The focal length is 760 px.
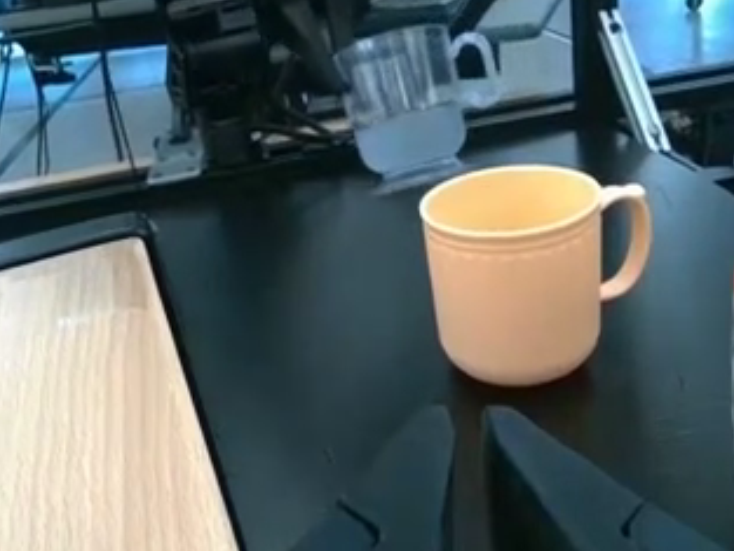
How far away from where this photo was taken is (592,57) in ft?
2.474

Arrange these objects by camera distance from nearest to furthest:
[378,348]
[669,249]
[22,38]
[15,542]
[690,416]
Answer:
[15,542]
[690,416]
[378,348]
[669,249]
[22,38]

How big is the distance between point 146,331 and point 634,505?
370 mm

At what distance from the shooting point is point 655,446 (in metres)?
0.331

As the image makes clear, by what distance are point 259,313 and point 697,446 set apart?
283 millimetres

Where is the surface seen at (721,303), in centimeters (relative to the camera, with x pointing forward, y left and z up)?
(42.7, -20.4, -1.6)

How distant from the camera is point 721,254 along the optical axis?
0.477 meters

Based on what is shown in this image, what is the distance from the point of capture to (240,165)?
74.4 centimetres

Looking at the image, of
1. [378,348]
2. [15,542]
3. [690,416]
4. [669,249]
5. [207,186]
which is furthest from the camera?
[207,186]

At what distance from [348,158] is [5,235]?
1.085 ft

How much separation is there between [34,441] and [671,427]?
286 millimetres

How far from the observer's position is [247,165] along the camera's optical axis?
74.4cm

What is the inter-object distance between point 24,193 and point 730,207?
25.93 inches

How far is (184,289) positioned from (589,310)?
0.304 m

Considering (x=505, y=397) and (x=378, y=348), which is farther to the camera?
(x=378, y=348)

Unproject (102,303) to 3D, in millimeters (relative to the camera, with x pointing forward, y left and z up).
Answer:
(457, 157, -17)

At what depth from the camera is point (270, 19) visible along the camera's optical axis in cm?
46.5

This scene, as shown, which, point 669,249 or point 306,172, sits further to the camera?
point 306,172

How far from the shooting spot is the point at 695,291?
44.2cm

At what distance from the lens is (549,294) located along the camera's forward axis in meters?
0.345

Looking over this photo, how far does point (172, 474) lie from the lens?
0.973 ft

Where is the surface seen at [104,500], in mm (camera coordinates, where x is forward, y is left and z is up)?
(289, 100, -86)

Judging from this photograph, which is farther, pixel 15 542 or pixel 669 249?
pixel 669 249
